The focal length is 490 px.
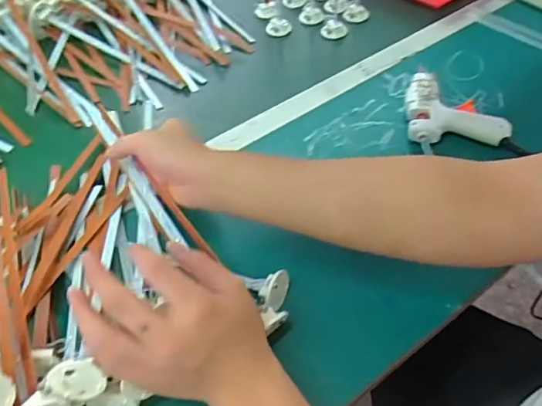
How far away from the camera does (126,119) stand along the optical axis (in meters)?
0.67

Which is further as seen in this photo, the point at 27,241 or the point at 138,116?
the point at 138,116

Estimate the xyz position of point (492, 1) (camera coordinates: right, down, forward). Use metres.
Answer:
(0.371, -0.339, 0.827)

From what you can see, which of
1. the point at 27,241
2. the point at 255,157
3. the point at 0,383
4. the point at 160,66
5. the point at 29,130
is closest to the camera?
the point at 0,383

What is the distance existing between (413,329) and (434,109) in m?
0.28

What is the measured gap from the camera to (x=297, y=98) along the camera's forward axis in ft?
2.15

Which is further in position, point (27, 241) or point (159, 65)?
point (159, 65)

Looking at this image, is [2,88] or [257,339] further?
[2,88]

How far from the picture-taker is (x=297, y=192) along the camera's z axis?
0.42 meters

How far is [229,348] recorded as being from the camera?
338mm

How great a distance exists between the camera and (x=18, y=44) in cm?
74.9

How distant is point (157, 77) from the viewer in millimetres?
720

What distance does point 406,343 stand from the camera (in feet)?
1.43

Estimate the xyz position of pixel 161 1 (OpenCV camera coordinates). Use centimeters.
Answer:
(-18.4, -33.8, 83.0)

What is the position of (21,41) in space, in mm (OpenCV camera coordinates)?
(-376, -244, 744)

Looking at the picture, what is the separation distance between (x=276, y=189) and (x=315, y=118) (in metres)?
0.23

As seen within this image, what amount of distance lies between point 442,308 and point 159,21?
0.62 m

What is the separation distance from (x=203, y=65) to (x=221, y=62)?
28mm

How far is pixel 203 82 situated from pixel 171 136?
0.920 ft

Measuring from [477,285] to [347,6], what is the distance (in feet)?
1.84

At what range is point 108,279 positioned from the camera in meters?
0.35

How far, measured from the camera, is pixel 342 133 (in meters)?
0.61

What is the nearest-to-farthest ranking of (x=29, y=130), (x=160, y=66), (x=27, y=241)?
1. (x=27, y=241)
2. (x=29, y=130)
3. (x=160, y=66)
